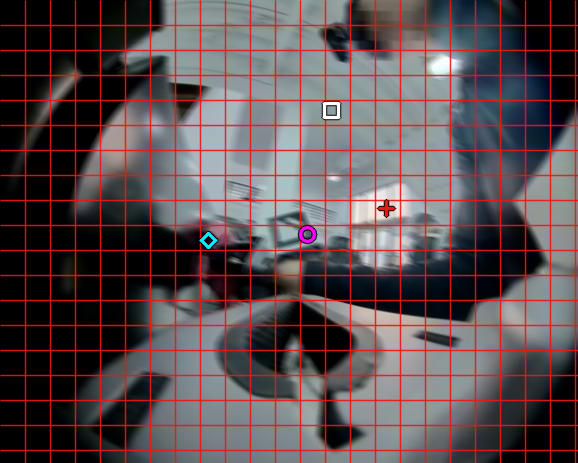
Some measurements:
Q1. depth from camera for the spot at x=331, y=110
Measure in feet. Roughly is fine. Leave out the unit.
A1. 4

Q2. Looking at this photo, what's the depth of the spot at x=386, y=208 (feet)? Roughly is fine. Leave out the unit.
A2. 17

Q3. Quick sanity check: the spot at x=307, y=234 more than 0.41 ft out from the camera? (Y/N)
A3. Y

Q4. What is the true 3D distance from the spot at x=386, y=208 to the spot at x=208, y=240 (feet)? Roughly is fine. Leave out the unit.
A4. 22

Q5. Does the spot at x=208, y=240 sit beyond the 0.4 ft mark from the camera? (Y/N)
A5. Y

